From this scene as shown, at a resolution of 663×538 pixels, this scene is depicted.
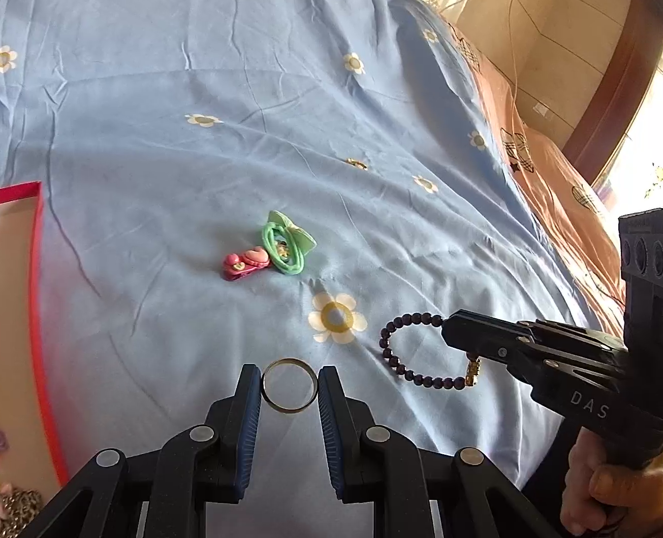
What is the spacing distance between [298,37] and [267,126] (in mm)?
231

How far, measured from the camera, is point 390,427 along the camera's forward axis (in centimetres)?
17.2

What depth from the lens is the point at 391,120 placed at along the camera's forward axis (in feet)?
1.861

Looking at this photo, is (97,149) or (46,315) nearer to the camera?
(46,315)

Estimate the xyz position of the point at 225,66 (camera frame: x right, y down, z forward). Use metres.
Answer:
(-0.150, -0.321, 0.393)

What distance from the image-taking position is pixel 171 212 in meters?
0.242

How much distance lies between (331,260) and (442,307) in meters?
0.114

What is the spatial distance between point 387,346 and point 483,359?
101 mm

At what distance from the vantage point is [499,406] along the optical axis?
214 millimetres

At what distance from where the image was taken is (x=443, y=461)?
70 mm

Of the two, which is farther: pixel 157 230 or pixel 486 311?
pixel 486 311

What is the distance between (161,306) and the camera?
0.589ft

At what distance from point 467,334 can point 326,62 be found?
0.538 m

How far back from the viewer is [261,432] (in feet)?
0.485

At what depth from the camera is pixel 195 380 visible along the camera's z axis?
156 mm

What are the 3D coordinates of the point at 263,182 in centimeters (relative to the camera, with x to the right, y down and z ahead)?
(-6.5, -8.5, 29.5)

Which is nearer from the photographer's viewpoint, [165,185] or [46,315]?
[46,315]

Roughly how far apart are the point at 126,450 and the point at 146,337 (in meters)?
0.071

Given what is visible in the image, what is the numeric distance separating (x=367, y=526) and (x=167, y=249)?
22.9 cm

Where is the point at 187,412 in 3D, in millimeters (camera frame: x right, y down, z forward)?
(-75, 76, 141)

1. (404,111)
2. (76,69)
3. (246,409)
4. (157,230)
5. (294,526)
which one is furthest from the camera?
(404,111)

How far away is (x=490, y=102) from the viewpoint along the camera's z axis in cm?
78.5

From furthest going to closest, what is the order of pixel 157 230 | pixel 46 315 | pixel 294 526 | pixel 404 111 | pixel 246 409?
pixel 404 111 > pixel 157 230 > pixel 46 315 > pixel 294 526 > pixel 246 409
